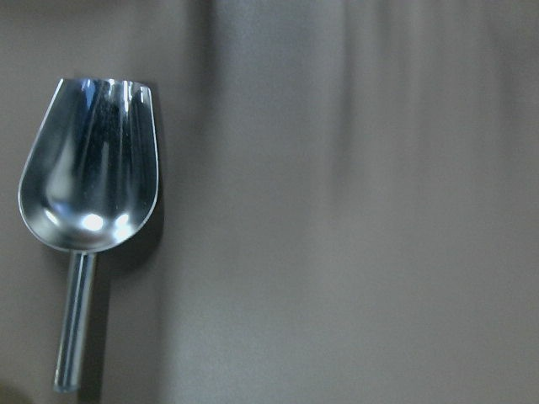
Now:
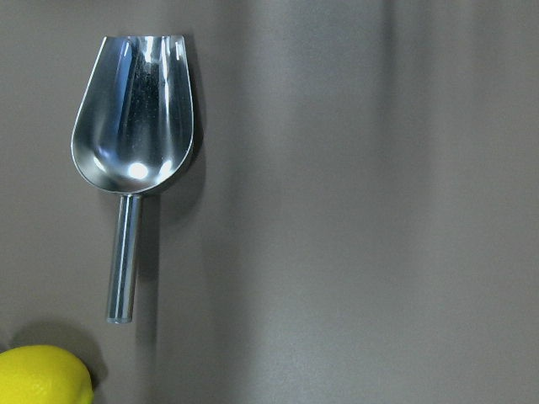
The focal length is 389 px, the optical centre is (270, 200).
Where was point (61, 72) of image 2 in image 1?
[4, 107]
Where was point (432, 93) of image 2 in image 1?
[381, 161]
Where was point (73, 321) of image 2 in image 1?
[4, 380]
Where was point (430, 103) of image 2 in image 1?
[379, 171]
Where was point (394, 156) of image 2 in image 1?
[346, 216]
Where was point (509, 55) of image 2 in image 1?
[445, 133]
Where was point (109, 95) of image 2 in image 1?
[63, 141]
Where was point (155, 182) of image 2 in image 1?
[112, 237]
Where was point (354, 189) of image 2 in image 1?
[309, 246]
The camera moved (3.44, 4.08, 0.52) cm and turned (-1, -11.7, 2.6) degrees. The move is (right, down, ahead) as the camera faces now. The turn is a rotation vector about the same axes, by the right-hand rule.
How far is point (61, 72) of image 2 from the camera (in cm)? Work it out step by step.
In image 1: (4, 107)
Lens distortion: small
Without the rotation = (4, 107) rotated by (1, 11.7, -2.6) degrees = (103, 119)
Shift in y = 119 − 72 = 47 px
Pixels from centre = 119 − 200 = -81 px
Depth = (focal length × move down − pixels from centre × move ahead) / shift = (389 × 4.08 − (-81) × 0.52) / 47 = (1587.12 − (-42.12)) / 47 = 1629.24 / 47 = 34.7 cm
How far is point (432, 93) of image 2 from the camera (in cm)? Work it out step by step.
In image 1: (381, 161)
Lens distortion: small
Without the rotation = (381, 161) rotated by (1, 11.7, -2.6) degrees = (472, 143)
Shift in y = 143 − 93 = 50 px
Pixels from centre = 143 − 200 = -57 px
Depth = (focal length × move down − pixels from centre × move ahead) / shift = (389 × 4.08 − (-57) × 0.52) / 50 = (1587.12 − (-29.64)) / 50 = 1616.76 / 50 = 32.3 cm
